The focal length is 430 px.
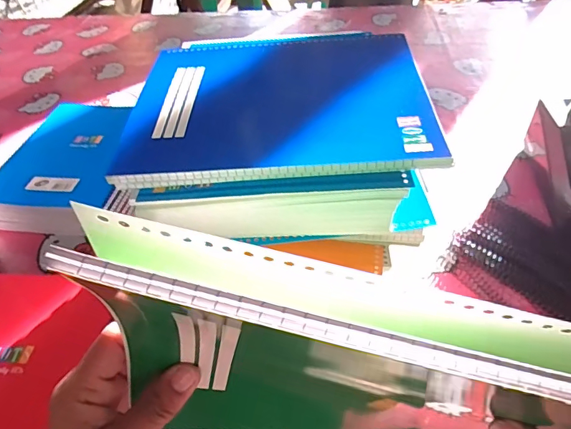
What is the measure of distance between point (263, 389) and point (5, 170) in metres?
0.50

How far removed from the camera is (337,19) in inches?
42.88

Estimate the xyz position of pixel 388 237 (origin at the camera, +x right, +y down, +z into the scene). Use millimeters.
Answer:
(95, 22, 397)

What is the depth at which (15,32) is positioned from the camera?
118.8cm

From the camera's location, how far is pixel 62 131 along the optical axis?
0.68 meters

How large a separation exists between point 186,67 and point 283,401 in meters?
0.34

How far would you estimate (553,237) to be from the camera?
52.3 cm

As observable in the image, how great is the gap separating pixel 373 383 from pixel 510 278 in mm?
275

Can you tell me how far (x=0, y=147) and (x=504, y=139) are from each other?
0.88 meters

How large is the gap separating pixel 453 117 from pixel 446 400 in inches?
20.47

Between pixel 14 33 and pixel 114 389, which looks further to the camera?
pixel 14 33

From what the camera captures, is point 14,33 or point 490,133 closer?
point 490,133

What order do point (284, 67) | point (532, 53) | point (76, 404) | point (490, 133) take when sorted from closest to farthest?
point (76, 404) < point (284, 67) < point (490, 133) < point (532, 53)

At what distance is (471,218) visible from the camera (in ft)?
1.89

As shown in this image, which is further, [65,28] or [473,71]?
[65,28]

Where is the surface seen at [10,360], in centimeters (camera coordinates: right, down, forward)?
(-27.8, 14.7, 44.0)

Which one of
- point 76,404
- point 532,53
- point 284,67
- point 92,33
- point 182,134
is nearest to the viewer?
point 76,404

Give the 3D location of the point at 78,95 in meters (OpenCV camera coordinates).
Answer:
(-0.461, -0.265, 0.968)

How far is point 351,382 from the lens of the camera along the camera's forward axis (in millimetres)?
315

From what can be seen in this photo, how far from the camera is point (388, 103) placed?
1.151ft

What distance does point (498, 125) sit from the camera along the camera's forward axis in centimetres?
73.4

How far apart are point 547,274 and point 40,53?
117.8 centimetres

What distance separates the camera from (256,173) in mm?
312
